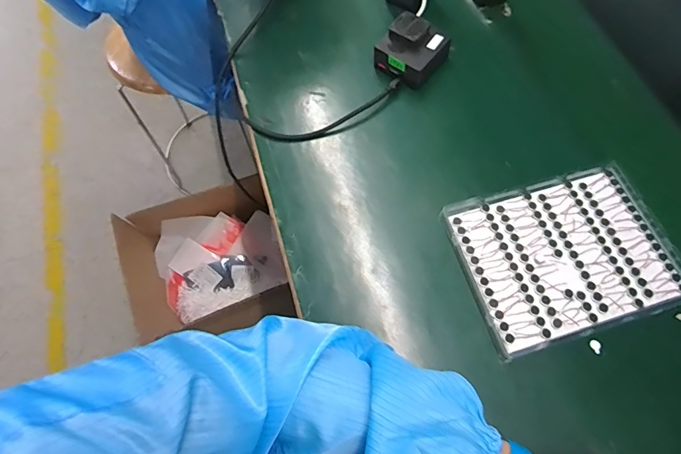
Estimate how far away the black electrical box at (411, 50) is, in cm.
54.0
